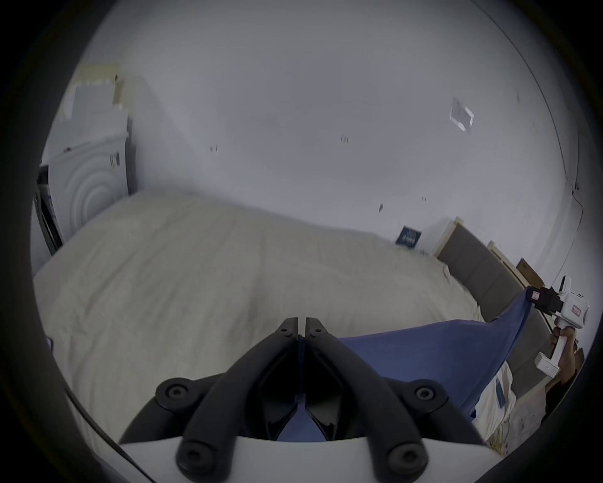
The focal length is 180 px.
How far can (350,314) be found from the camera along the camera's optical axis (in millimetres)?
493

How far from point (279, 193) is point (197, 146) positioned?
535 millimetres

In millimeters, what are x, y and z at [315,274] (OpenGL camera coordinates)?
(48, -111, -607)

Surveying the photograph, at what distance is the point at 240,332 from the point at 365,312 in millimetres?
374

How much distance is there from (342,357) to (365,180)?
959 mm

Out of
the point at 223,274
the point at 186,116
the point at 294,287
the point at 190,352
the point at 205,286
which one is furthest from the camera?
the point at 186,116

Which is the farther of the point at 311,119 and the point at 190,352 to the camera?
the point at 311,119

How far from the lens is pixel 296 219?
991mm

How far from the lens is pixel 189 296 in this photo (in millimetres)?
385

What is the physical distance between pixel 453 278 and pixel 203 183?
156.6cm

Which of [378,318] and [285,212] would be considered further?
[285,212]

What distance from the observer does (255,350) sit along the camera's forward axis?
2.84 inches

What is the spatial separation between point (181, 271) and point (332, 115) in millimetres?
896

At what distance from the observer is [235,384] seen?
0.047 meters

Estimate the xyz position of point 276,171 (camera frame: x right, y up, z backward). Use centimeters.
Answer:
(-13.2, 36.1, -86.1)

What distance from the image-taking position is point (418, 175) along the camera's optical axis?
0.851 m

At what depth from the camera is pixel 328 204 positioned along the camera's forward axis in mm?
958

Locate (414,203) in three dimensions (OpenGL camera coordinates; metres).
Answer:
(0.692, 0.239, -0.945)

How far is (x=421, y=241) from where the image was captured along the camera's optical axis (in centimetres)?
109.2

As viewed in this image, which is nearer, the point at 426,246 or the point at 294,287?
the point at 294,287

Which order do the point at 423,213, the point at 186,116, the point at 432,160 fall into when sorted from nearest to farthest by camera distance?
the point at 186,116 < the point at 432,160 < the point at 423,213

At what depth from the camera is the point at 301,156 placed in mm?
820

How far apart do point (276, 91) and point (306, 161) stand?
1.291 feet
